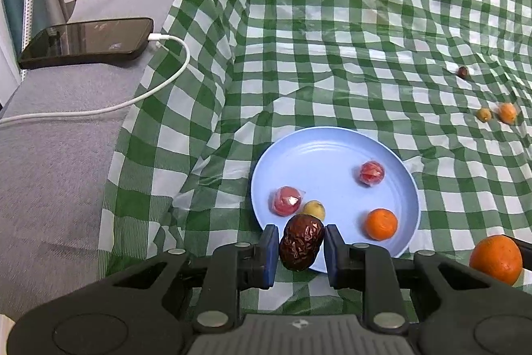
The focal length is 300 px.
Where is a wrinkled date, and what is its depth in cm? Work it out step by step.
Location: (303, 234)
Edge pixels: (291, 269), (310, 215)
Size in pixels = sqrt((310 - 291)**2 + (269 - 215)**2) = 57 px
True size ~ 2.8 cm
Distance = focal length * true size / size in pixels = 300 * 2.8 / 57 = 14.7 cm
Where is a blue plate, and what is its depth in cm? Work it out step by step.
Location: (319, 161)
Edge pixels: (254, 172), (418, 201)
Size in pixels = sqrt((418 - 254)**2 + (201 - 172)**2) = 167 px
True size ~ 19.8 cm
Distance = focal length * true size / size in pixels = 300 * 19.8 / 167 = 35.6 cm
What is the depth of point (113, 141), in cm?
21.3
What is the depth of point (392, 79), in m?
0.52
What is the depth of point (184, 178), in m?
0.25
